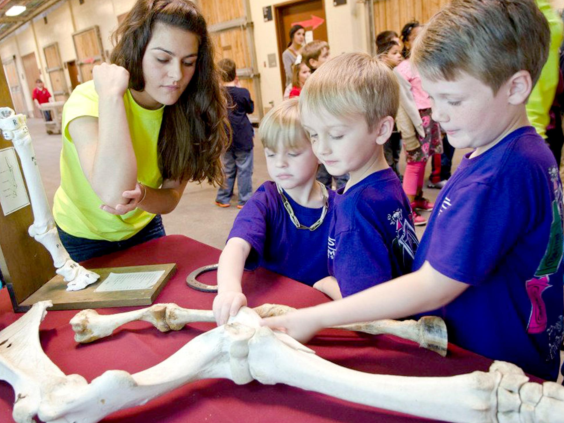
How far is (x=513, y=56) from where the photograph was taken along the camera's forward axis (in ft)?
2.65

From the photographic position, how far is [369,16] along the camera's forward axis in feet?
21.6

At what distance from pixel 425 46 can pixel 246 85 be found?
8.56 metres

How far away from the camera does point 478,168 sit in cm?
84

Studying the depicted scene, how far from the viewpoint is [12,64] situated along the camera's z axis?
835 inches

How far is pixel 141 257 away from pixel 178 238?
0.17 meters

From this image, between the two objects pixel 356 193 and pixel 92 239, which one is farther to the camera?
pixel 92 239

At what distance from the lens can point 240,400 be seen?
0.83m

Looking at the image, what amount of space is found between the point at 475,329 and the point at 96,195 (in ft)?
3.88

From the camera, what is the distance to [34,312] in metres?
1.11

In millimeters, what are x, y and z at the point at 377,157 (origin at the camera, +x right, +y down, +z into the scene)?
(238, -135, 1161)

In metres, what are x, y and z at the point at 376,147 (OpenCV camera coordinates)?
(0.23, -0.16, 1.15)

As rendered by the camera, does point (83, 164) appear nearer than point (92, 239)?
Yes

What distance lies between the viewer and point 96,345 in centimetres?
105

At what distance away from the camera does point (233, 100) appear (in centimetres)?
431

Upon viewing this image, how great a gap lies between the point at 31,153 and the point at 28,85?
21.1 meters

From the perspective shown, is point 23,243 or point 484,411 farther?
point 23,243

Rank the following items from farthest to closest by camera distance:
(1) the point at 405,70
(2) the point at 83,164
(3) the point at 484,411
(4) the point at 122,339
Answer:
(1) the point at 405,70, (2) the point at 83,164, (4) the point at 122,339, (3) the point at 484,411

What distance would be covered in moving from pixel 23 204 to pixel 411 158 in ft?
9.79

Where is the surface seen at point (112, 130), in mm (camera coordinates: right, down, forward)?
(-459, -218, 1254)

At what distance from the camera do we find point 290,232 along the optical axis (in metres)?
1.41

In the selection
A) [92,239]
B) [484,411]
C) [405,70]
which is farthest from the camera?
[405,70]

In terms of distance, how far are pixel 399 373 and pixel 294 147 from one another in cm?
69
